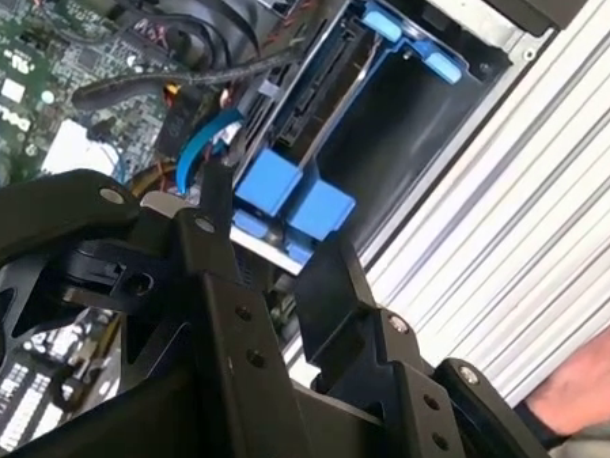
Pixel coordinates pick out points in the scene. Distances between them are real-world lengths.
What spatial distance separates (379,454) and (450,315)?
38.9cm

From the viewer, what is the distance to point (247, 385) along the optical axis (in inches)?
3.06

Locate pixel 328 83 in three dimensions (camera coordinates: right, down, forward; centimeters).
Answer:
(1.0, -6.4, 24.1)

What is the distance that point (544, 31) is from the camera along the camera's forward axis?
0.217 m

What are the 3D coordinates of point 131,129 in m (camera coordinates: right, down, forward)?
(-0.122, -0.070, 0.370)

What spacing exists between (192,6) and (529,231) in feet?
0.984

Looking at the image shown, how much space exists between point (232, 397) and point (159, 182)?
273 mm

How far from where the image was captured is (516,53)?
0.221 metres

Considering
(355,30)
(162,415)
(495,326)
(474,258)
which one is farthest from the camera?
(495,326)

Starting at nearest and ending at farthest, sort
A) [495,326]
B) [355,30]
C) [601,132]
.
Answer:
1. [355,30]
2. [601,132]
3. [495,326]

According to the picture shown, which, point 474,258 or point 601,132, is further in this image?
point 474,258

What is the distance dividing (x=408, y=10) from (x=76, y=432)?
0.708 feet

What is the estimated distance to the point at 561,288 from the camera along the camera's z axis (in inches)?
18.10

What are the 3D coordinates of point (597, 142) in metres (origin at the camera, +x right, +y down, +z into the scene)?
(0.208, -0.062, 0.406)

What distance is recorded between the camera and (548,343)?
48.3cm

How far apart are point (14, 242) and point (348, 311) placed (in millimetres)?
80

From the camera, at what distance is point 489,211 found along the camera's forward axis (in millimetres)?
426

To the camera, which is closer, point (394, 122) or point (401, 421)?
point (401, 421)

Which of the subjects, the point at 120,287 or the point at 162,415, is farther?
the point at 120,287

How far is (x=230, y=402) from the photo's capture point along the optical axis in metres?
0.073

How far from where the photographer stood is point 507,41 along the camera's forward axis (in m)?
0.218

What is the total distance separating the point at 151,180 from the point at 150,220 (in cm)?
22.7

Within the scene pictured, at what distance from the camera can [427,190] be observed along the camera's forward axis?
247 mm
